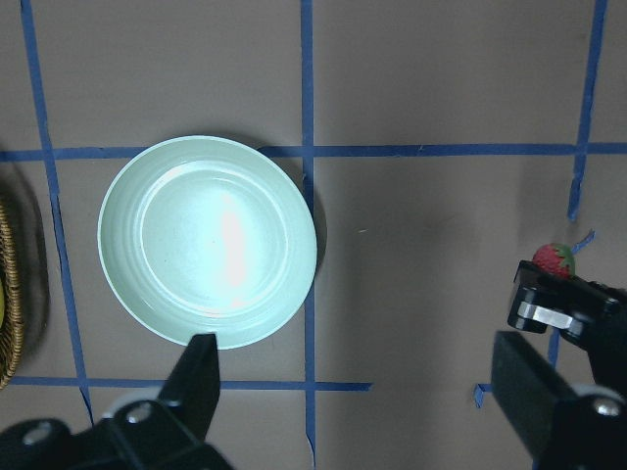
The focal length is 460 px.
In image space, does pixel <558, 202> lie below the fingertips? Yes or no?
No.
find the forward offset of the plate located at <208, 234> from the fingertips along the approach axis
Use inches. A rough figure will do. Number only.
10
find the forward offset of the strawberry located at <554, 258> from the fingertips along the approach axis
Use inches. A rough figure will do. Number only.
8
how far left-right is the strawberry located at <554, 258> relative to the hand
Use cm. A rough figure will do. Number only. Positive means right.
+17
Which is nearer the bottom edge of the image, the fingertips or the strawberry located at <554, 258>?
The fingertips.
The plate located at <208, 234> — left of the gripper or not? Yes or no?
Yes.
